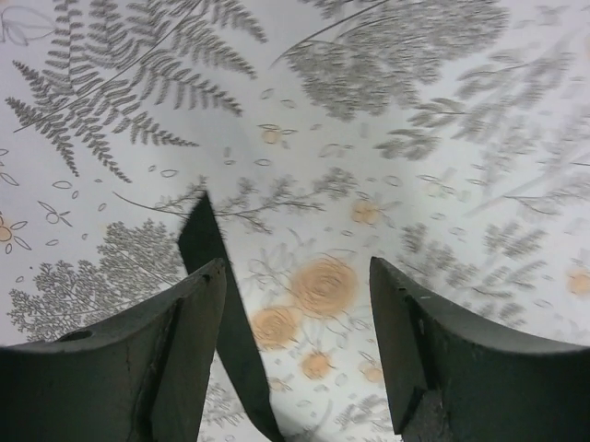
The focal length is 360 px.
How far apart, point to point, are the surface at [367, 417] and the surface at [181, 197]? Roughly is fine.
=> Around 19 cm.
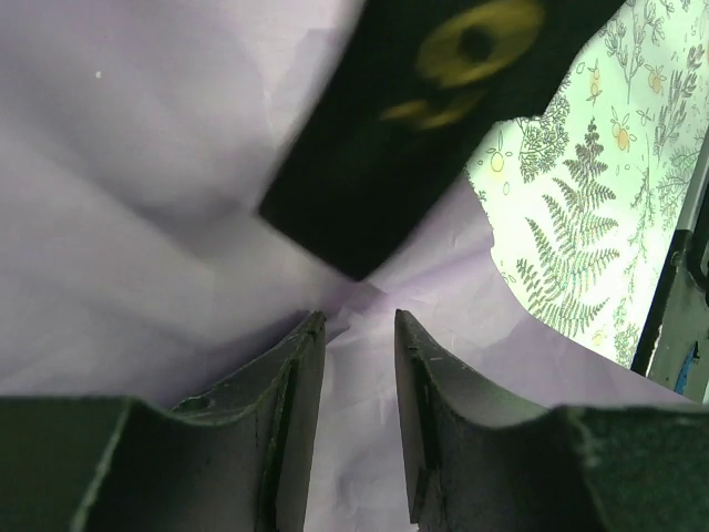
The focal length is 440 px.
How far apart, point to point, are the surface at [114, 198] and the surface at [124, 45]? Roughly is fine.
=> Around 4 cm.
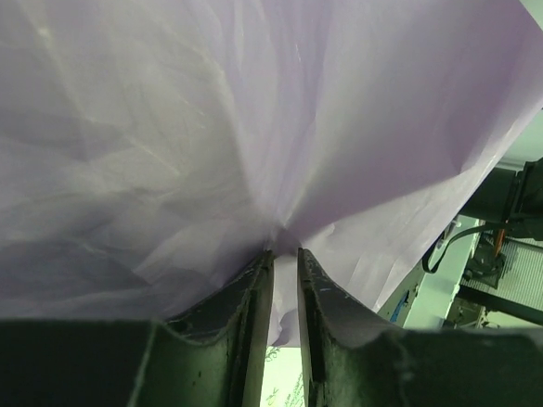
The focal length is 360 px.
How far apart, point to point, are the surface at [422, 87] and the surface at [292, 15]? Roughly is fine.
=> Around 7 cm.
